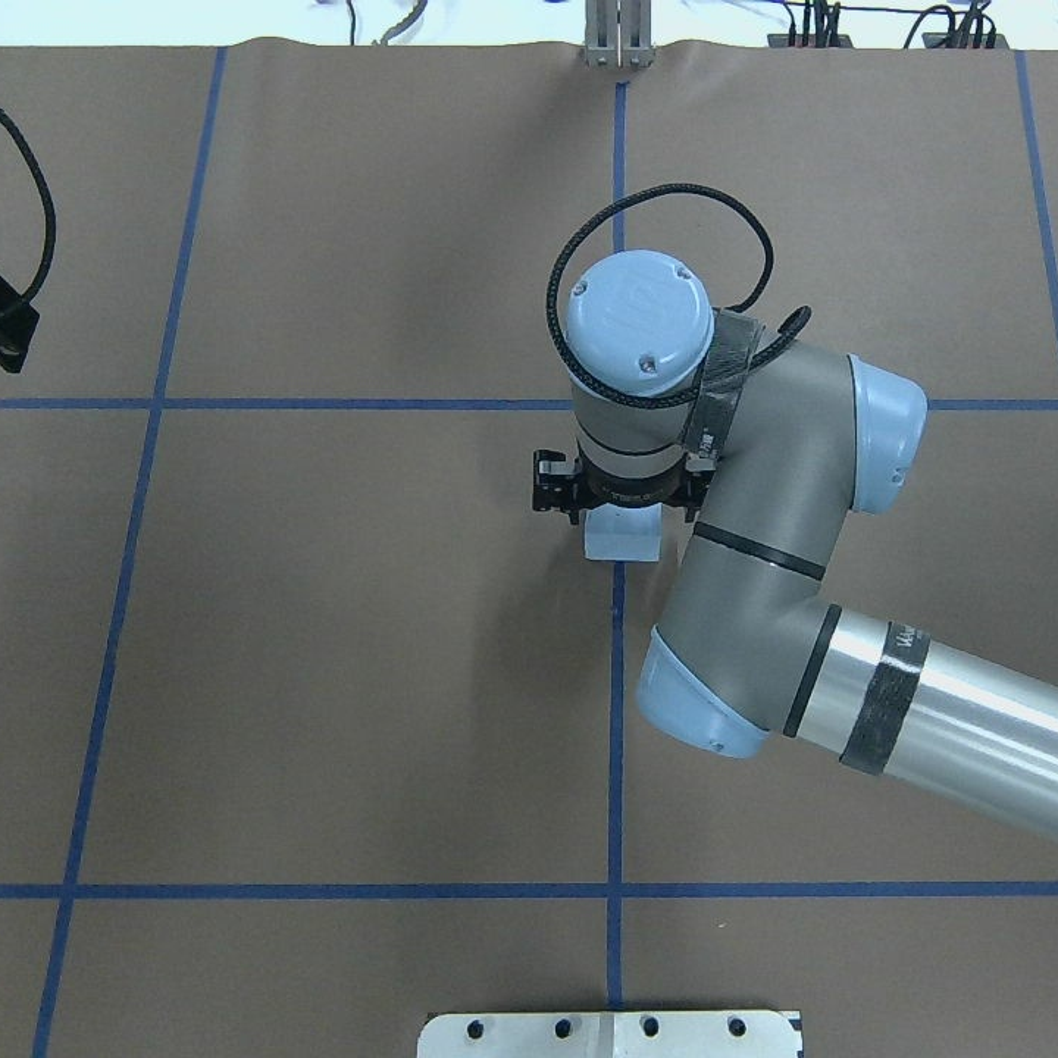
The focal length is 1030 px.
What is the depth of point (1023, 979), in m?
0.738
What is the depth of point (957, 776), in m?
0.507
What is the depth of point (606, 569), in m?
0.847
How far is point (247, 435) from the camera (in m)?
0.886
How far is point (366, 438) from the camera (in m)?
0.885
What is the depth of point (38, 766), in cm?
78.6
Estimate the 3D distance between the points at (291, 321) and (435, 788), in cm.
44.0
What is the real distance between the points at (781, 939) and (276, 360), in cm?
63.7
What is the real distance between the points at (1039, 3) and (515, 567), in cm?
93.9
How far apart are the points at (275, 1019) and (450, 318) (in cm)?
58.1
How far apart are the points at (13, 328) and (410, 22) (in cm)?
73.7
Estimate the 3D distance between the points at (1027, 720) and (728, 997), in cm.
35.7
